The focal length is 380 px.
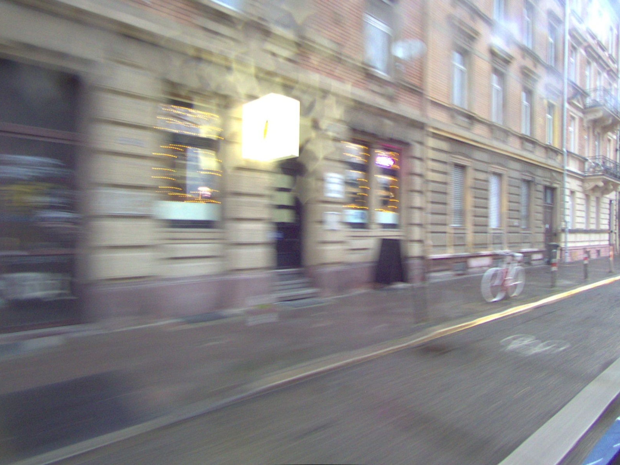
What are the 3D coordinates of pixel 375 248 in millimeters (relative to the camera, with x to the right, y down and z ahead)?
(1636, 384, 9509)

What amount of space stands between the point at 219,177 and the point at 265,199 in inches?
36.2

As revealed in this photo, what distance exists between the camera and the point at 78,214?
18.7ft

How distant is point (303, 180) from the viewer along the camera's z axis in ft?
27.6

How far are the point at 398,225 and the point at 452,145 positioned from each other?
10.3 feet

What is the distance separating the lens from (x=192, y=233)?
6548 mm

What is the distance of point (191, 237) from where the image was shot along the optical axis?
6.54 metres

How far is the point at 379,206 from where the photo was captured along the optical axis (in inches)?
453

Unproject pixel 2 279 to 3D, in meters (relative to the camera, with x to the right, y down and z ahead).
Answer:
(-4.01, 0.59, 5.14)

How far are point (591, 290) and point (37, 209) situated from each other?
12.1 metres

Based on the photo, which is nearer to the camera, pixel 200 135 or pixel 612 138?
pixel 200 135

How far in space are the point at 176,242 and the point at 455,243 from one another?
27.9 feet

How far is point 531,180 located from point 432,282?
329 inches

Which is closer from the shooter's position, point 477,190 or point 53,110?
point 53,110

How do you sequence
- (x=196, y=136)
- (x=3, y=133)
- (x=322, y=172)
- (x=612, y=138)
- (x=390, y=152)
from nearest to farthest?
(x=3, y=133) < (x=196, y=136) < (x=322, y=172) < (x=390, y=152) < (x=612, y=138)

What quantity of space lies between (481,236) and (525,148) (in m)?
4.78

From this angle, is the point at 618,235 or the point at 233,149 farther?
the point at 618,235

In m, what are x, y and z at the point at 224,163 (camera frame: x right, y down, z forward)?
(-1.52, -1.19, 6.94)

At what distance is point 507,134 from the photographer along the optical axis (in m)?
13.6

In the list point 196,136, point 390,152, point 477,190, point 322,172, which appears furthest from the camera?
point 477,190

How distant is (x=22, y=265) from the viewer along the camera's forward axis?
5.26m

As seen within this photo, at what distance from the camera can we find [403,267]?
9074mm

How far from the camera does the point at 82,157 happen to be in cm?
571
